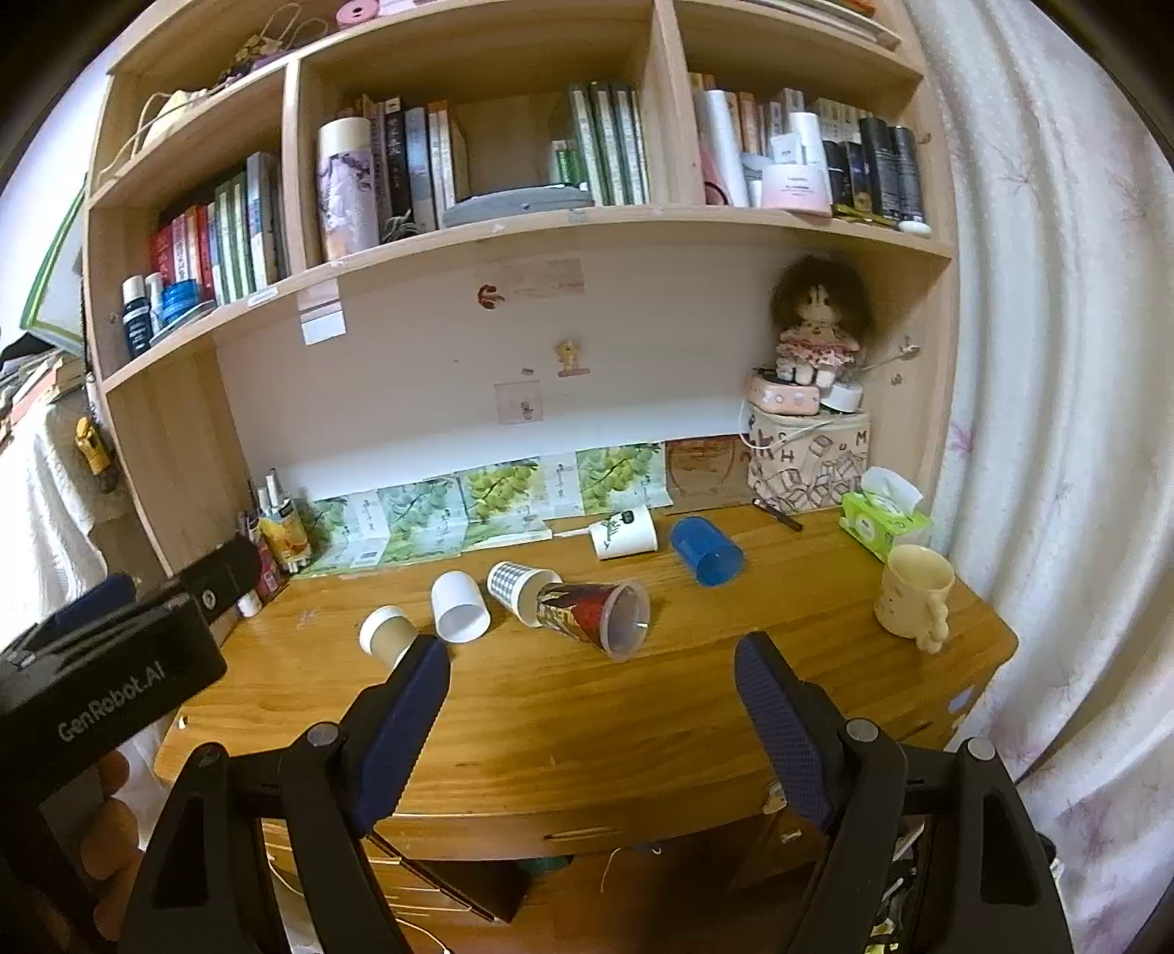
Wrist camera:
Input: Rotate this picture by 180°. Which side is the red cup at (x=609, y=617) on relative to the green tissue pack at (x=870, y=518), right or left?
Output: Right
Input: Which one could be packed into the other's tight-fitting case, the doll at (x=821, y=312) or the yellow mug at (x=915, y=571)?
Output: The yellow mug
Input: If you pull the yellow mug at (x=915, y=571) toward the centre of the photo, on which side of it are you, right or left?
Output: Left
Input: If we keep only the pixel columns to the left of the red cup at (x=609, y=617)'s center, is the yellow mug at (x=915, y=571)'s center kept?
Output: No
